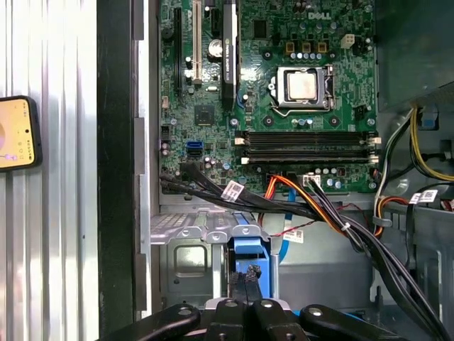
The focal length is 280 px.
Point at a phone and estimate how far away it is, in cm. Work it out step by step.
Pixel: (21, 152)
Edges: (21, 96), (21, 168)
Size in the image = 168 − 96 = 72 px
Real size ≈ 7.9 cm
Depth = focal length × real size / size in the image = 280 × 7.9 / 72 = 30.7 cm
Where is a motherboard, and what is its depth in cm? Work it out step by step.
Pixel: (268, 94)
Edges: (161, 96), (376, 96)
Size in the image = 376 − 161 = 215 px
Real size ≈ 24.4 cm
Depth = focal length × real size / size in the image = 280 × 24.4 / 215 = 31.8 cm
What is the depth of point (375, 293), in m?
0.273
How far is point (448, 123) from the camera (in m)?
0.334
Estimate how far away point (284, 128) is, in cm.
31.3
